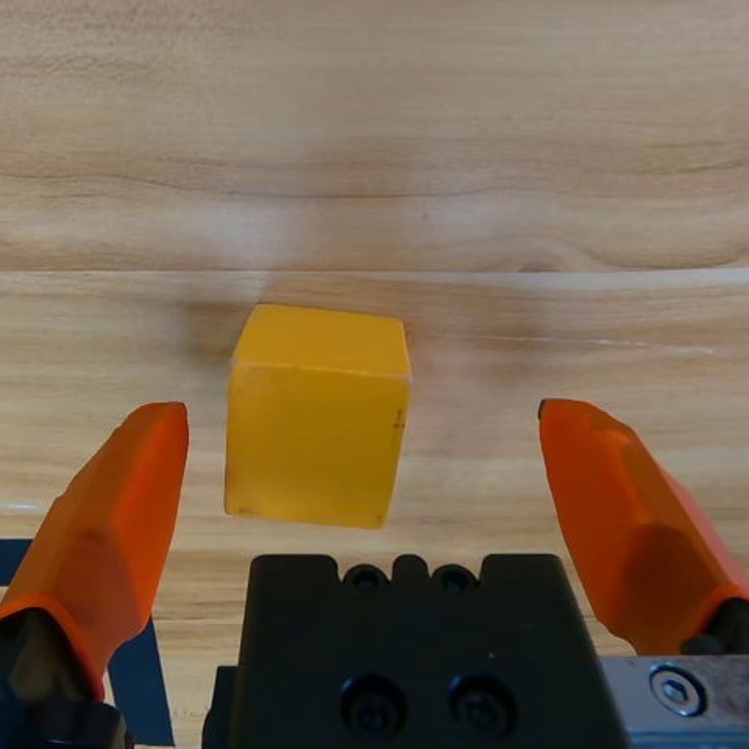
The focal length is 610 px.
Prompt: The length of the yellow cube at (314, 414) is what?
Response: 53 mm

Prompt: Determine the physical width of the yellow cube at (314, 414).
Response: 38 mm

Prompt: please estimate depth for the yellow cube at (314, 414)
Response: 131 mm

